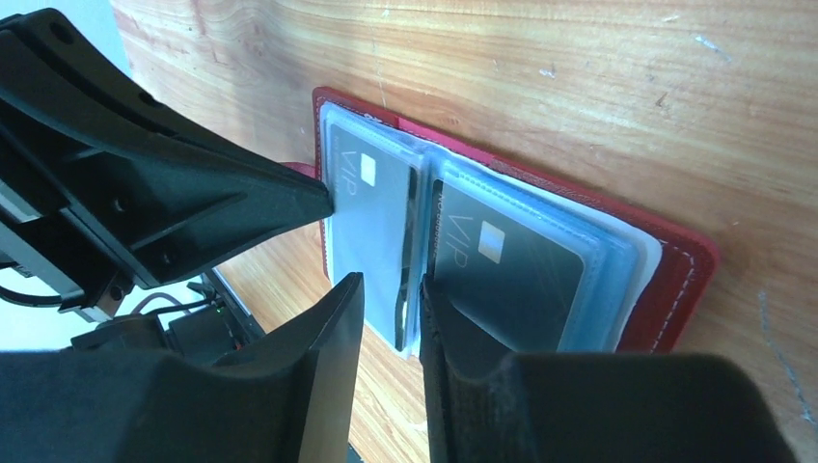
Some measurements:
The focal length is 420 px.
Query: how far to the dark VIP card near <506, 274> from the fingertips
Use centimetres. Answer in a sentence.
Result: The distance from the fingertips to the dark VIP card near <506, 274> is 4.8 centimetres.
